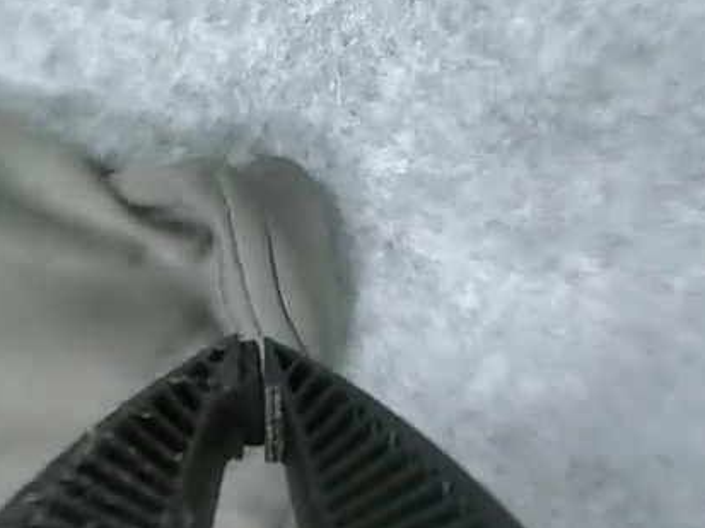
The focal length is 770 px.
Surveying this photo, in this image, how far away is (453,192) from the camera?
0.18 m

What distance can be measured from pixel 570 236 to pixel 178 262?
0.09 m

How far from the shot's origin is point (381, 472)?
10.2cm

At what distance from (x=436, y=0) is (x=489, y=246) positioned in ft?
0.19

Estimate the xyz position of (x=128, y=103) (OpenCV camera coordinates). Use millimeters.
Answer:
(-49, -35, 167)

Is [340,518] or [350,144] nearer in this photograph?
[340,518]

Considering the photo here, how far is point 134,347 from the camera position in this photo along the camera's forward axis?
0.529 feet

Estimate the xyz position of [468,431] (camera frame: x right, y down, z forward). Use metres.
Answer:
(0.030, 0.043, 0.201)

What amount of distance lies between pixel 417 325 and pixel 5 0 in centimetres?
11.7

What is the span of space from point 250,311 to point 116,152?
0.162 feet

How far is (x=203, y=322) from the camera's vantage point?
6.38 inches

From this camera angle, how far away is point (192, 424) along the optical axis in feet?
0.35

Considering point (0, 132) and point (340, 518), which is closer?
point (340, 518)

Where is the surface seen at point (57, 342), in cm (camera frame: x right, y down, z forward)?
(-6.2, 1.7, 16.1)

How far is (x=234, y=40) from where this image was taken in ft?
0.54

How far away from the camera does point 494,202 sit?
180 mm

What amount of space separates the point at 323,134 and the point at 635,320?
0.09 metres

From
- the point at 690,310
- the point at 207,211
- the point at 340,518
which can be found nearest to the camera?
the point at 340,518

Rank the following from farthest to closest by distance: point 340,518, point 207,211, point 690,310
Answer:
point 690,310 > point 207,211 > point 340,518

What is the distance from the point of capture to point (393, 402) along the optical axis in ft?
0.65

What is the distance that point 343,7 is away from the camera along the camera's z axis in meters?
0.16

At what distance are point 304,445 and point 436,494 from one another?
0.063 ft
